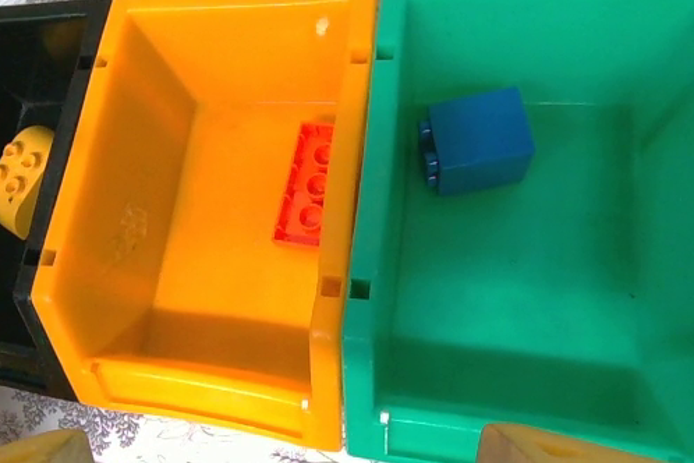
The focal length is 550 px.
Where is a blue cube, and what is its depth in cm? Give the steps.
Pixel: (477, 144)
Opposite edges: (420, 153), (530, 131)
Size in the image = sqrt((530 - 420)^2 + (153 - 131)^2) = 112 px
Physical size: about 4.6 cm
Depth = focal length * physical size / size in the image = 550 * 4.6 / 112 = 22.6 cm
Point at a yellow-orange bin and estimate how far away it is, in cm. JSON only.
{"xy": [180, 314], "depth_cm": 27.4}
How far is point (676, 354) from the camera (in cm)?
18.6
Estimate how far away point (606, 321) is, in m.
0.225
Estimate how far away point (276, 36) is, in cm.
23.6
